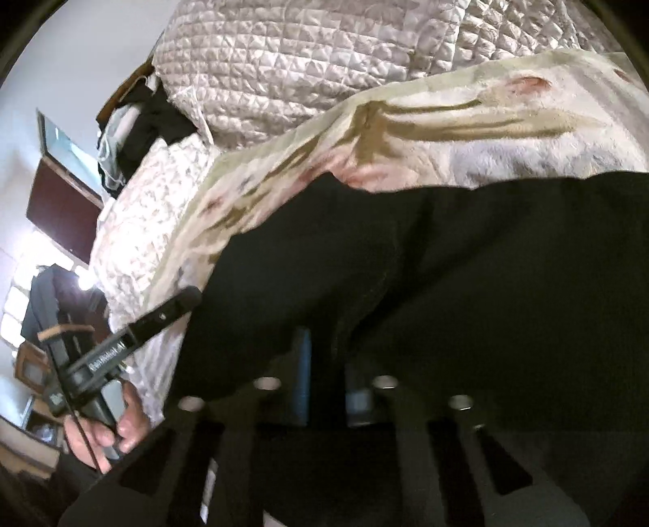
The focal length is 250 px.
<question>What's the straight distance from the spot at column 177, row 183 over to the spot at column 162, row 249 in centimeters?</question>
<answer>About 15.2 centimeters</answer>
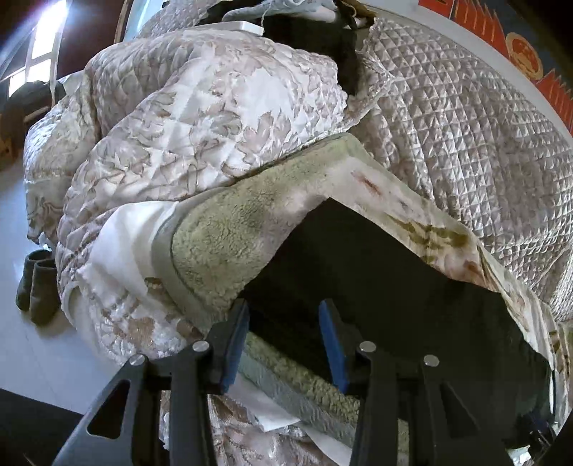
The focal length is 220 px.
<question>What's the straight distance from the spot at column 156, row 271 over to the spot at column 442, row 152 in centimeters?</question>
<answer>About 56.9 centimeters</answer>
